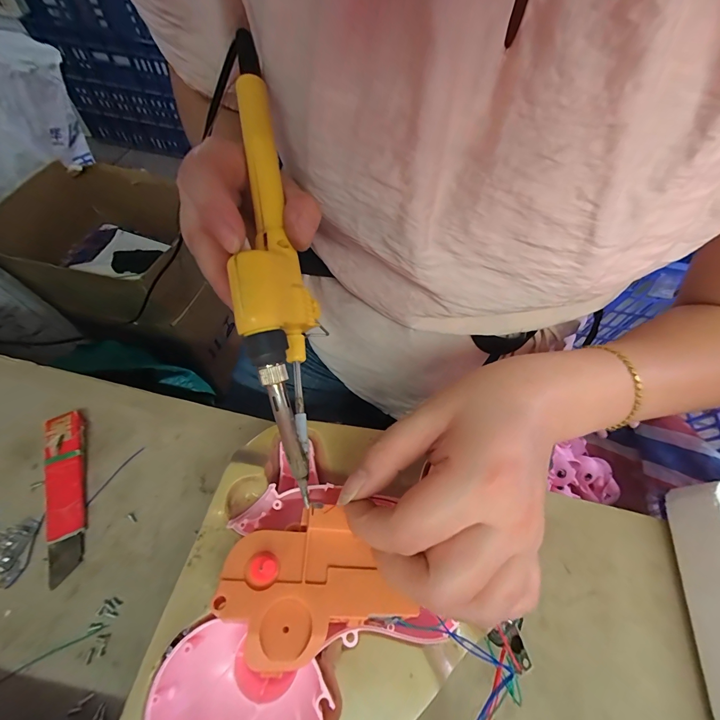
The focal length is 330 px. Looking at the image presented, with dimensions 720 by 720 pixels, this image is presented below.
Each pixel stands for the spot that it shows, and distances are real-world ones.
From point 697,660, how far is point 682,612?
0.023m

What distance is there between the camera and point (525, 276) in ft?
0.631

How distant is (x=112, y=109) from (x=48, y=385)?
5.912 feet

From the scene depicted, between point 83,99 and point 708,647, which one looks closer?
point 708,647

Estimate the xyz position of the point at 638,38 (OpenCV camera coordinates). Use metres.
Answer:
(0.098, -0.113, 0.118)

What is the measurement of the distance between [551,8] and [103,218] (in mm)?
1011

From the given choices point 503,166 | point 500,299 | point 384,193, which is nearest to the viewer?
point 503,166

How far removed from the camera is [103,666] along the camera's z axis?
0.178 metres

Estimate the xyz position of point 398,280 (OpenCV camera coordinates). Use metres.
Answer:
(0.028, -0.057, 0.242)

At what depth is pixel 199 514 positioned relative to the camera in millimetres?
216

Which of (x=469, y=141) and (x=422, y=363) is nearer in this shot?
(x=469, y=141)

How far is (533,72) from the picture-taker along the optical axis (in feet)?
0.460

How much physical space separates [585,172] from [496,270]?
6.2 cm

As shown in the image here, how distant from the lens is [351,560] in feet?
0.500

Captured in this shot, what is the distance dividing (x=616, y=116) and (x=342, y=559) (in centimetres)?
21.7

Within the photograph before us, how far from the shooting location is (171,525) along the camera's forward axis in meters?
0.212

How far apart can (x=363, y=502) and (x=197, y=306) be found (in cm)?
71.0

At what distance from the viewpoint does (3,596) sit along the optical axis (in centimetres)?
18.9

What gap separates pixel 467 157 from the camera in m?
0.170

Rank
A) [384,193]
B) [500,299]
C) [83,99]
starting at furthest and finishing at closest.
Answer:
[83,99], [500,299], [384,193]

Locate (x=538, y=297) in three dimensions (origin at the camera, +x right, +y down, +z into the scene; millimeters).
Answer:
(108, -38, 203)

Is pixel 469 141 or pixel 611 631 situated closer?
pixel 469 141

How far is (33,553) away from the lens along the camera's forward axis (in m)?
0.199
